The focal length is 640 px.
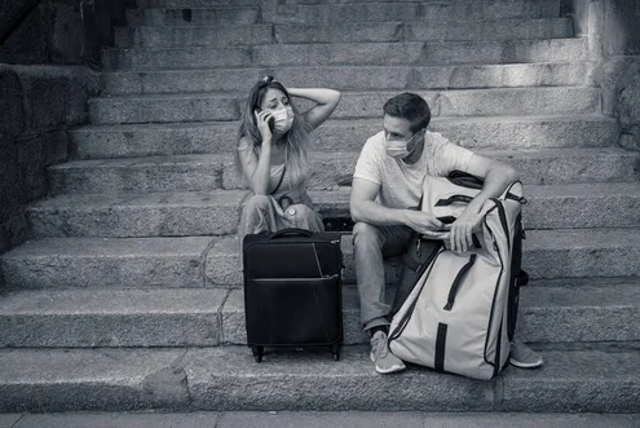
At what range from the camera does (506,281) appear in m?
2.74

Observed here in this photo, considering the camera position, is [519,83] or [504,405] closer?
[504,405]

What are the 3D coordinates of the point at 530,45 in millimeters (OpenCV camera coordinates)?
(1657, -1321, 5038)

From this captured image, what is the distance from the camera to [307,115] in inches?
145

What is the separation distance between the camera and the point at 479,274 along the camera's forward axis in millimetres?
2778

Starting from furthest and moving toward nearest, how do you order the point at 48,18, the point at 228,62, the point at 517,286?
the point at 228,62, the point at 48,18, the point at 517,286

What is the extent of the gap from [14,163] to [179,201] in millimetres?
967

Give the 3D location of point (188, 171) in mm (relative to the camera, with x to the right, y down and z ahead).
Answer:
(-859, -278, 4226)

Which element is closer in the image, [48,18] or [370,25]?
[48,18]

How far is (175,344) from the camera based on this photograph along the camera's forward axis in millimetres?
3350

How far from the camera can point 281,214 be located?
3326mm

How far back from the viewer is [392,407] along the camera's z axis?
2988 millimetres

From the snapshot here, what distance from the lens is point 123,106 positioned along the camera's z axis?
4742 mm

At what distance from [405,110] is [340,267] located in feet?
2.56

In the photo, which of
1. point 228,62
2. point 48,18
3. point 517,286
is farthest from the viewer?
point 228,62

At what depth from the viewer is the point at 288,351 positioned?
126 inches

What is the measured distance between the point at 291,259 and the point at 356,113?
6.79 ft

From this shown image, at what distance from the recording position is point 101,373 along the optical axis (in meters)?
3.11

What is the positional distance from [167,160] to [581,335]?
2770 millimetres

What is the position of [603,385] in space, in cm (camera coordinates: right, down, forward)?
(127, 77, 287)

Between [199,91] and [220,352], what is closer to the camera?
[220,352]

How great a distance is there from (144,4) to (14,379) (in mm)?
3930

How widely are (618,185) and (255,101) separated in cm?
232
